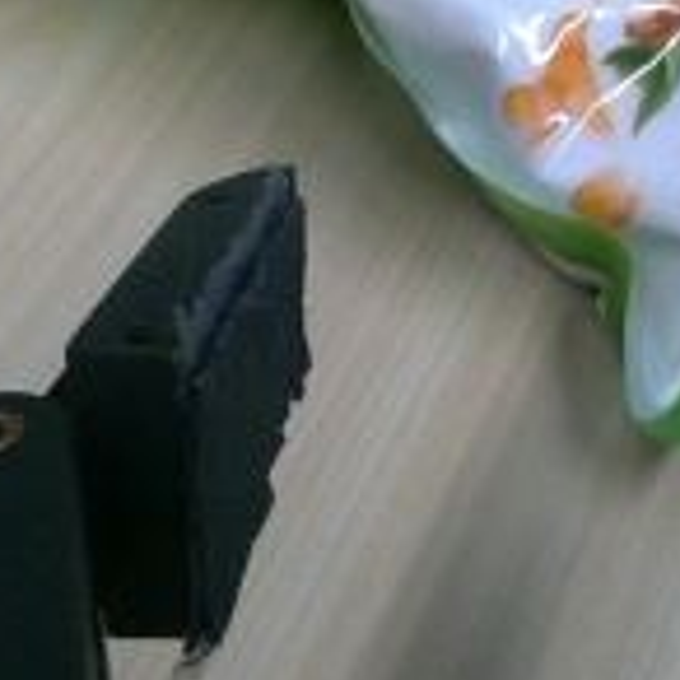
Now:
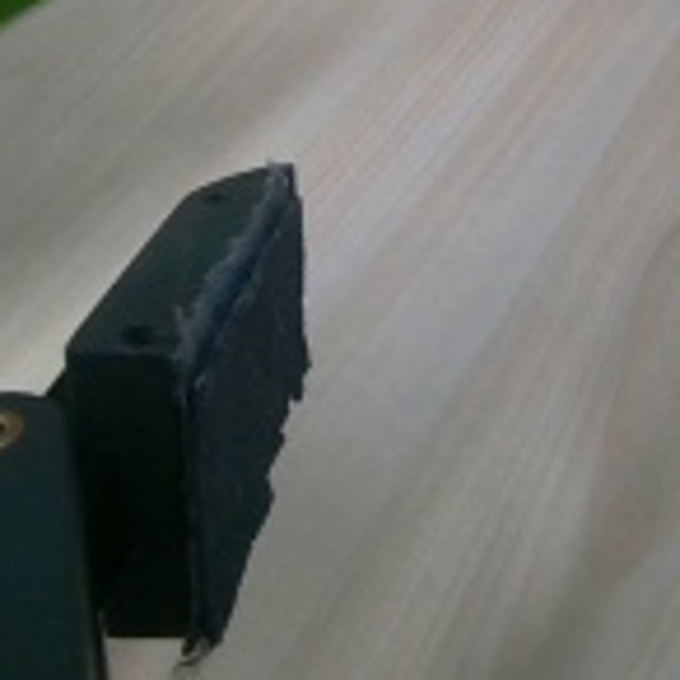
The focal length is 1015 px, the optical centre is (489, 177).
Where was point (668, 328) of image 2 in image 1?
out of view
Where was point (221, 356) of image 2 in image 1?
on the gripper
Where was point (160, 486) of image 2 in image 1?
on the gripper
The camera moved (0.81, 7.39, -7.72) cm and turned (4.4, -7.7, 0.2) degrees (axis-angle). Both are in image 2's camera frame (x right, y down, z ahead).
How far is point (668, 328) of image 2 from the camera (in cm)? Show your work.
Match in image 1: out of view, so can't triangulate
Depth ≈ 19.3 cm
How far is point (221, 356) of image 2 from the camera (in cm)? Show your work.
Match in image 1: it moves with the camera, so can't triangulate
Depth ≈ 7.5 cm
